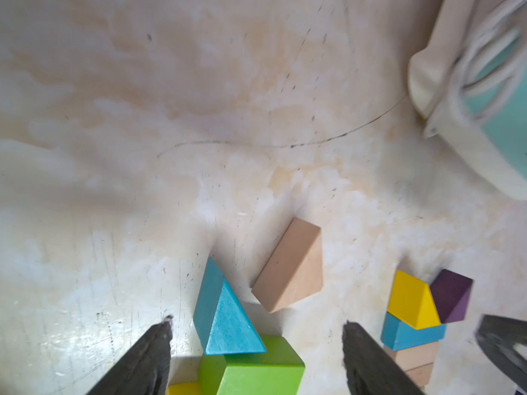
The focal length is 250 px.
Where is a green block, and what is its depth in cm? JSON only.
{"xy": [245, 382], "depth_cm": 14.4}
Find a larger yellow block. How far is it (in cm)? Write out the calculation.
Position in the image: (410, 306)
Edge pixels: (406, 323), (426, 283)
Size in the image = √((426 - 406)² + (323 - 283)²) = 45 px
Physical size ≈ 4.0 cm
Distance from the camera = focal length · physical size / size in the image = 250 · 4.0 / 45 = 22.2 cm
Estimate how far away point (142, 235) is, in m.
0.134
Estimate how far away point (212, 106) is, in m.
0.141
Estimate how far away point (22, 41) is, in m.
0.103
